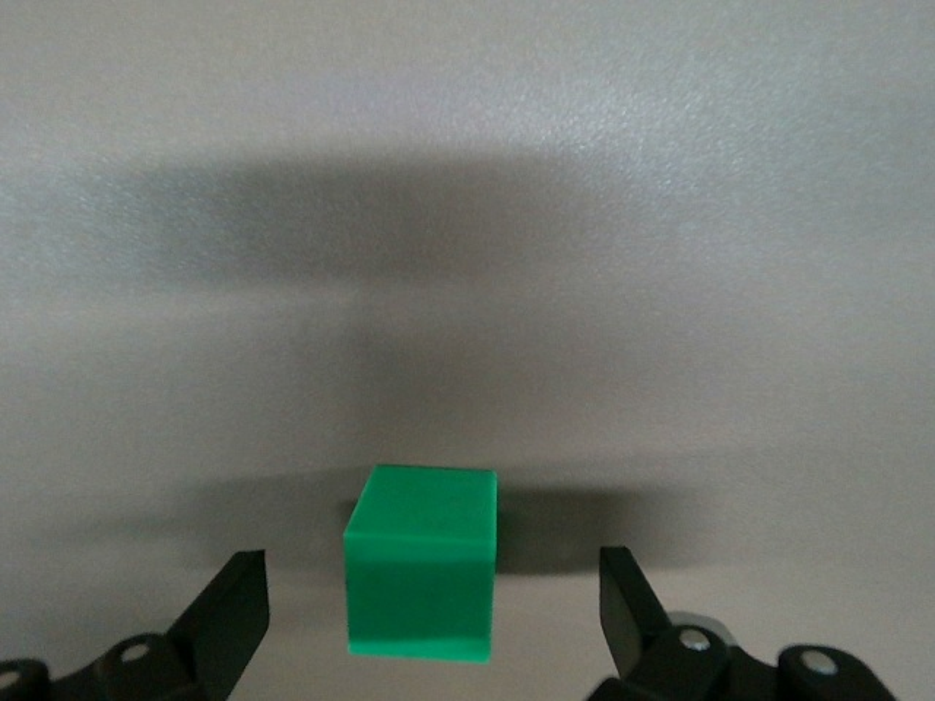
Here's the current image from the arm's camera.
Does the green cube have a width larger than 5 cm? -> no
